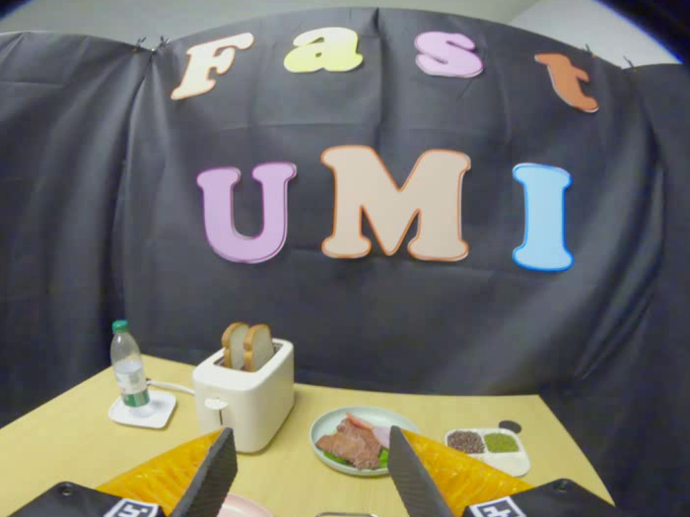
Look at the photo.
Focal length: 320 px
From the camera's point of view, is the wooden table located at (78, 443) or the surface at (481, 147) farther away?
the surface at (481, 147)
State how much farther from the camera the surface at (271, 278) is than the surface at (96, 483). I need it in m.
approximately 0.571 metres
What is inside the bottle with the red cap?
The bottle's cap is green, not red, and it seems to hold a clear liquid.
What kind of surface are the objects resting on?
They are on a light, wood-coloured table.
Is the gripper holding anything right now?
No, the gripper's fingers are apart with nothing held between them.
